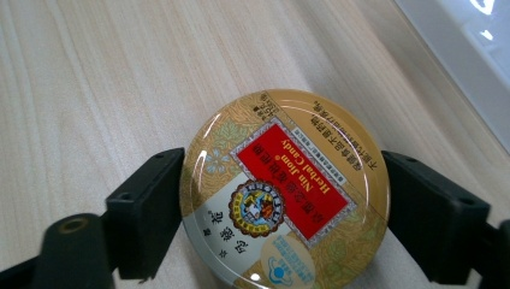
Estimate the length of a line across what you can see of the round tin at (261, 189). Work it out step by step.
Actual size ≈ 6.0 cm
Edge pixels: (181, 189), (387, 189)
Size in pixels = 387 - 181 = 206 px
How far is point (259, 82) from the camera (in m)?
0.12
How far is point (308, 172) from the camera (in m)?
0.09
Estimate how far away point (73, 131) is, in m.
0.12
